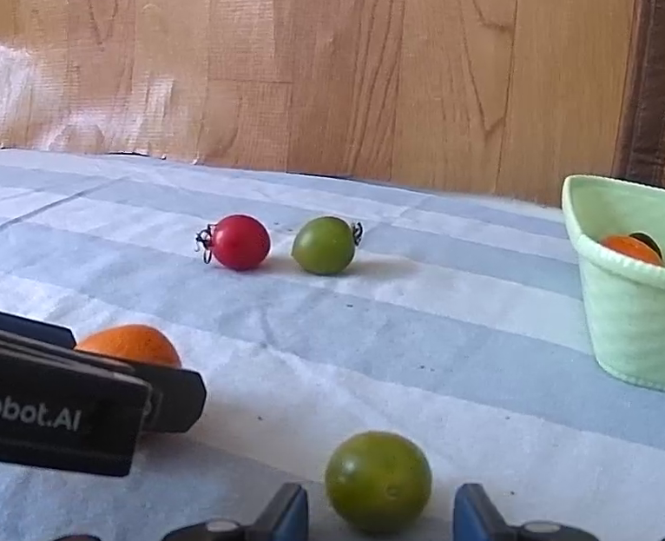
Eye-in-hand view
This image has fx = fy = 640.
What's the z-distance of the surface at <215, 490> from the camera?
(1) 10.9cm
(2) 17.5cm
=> (2)
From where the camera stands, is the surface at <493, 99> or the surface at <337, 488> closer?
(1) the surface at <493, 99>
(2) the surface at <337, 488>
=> (2)
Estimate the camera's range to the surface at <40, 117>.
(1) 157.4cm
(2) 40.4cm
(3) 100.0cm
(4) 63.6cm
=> (4)
